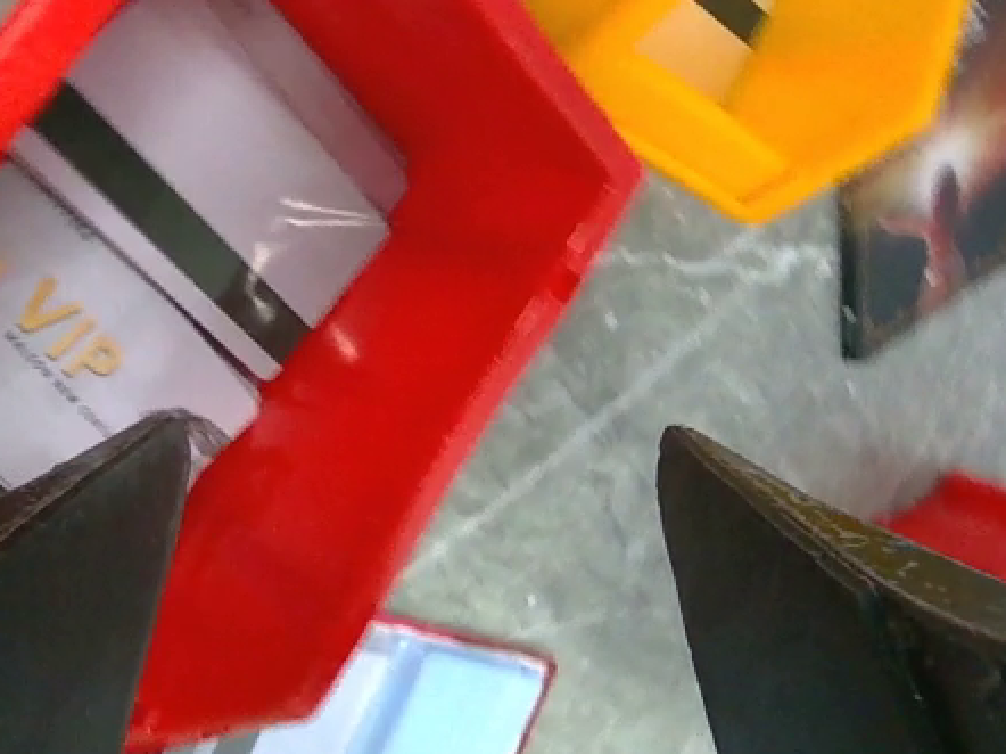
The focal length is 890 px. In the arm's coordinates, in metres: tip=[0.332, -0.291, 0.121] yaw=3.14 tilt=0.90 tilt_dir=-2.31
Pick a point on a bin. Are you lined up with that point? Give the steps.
Bin: pixel (301, 525)
Spot straight below the gripper: (194, 345)
Offset right in the picture ≈ 0.005 m
Offset up in the picture ≈ -0.036 m
Picture right, in the arm's axes = (cos(yaw), sin(yaw)) = (cos(3.14), sin(3.14)) = (-1.000, 0.002)
Picture up, in the arm's axes = (-sin(yaw), cos(yaw)) = (-0.002, -1.000)
Move = offset right · picture right + offset up · picture up = 0.005 · (-1.000, 0.002) + (-0.036) · (-0.002, -1.000) = (-0.005, 0.036) m
Goal = tip + move = (0.332, -0.291) + (-0.005, 0.036) = (0.327, -0.255) m
Length of the move = √((-0.005)² + 0.036²) = 0.036 m
Lined up (within 0.02 m)? 0.036 ≥ 0.02, so no
